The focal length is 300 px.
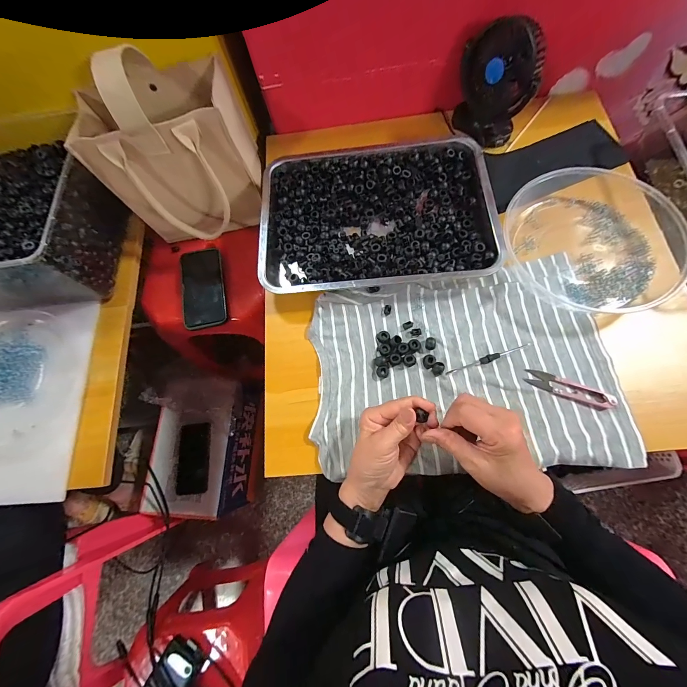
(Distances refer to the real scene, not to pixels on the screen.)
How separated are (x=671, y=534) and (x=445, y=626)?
38.91 inches

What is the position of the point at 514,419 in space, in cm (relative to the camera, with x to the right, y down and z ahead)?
(16.7, 7.5, 29.3)

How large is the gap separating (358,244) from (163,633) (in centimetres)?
84.8

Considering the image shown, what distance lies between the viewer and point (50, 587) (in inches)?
20.33

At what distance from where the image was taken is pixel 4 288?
1.659 feet

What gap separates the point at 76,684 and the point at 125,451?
55.7cm

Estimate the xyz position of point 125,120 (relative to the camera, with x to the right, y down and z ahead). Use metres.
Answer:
(-0.285, -0.291, 0.393)

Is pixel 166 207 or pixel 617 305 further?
pixel 166 207

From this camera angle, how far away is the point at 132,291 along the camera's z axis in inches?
22.35

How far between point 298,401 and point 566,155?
23.43 inches

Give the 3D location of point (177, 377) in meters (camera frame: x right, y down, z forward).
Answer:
(-0.443, 0.090, 0.802)

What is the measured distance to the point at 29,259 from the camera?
41.1cm

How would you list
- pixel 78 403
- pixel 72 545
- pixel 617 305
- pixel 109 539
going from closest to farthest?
pixel 617 305, pixel 78 403, pixel 72 545, pixel 109 539

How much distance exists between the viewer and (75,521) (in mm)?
851

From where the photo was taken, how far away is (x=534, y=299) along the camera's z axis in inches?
16.71

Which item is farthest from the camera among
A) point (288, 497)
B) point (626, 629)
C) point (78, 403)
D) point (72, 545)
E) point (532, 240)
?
point (288, 497)

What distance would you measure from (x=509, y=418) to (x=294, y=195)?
17.68 inches

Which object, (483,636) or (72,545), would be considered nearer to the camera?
(483,636)

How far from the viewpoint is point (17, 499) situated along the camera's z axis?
17.90 inches

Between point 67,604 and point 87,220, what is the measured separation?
0.679m

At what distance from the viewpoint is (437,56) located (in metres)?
0.496

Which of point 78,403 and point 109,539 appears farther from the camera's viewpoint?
point 109,539

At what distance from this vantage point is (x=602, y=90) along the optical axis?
53.1cm
